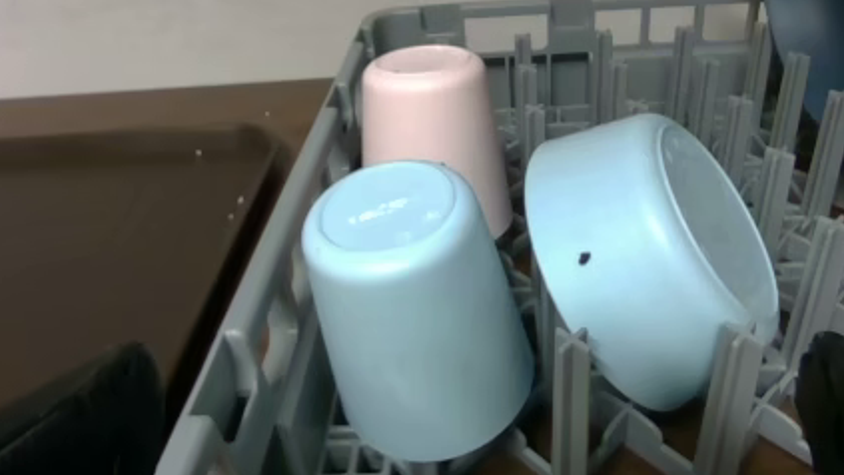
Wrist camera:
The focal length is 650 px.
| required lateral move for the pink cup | left |
